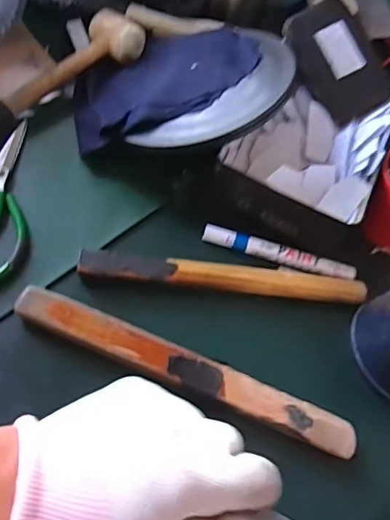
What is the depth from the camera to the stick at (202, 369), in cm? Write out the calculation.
Edge pixels: (18, 298), (356, 444)
Physical span across the view ≈ 29.0 cm
Span in pixels = √((356 - 18)² + (444 - 298)²) = 368 px
Focal length ≈ 460 px
Distance = focal length · physical span / span in pixels = 460 · 29.0 / 368 = 36.2 cm
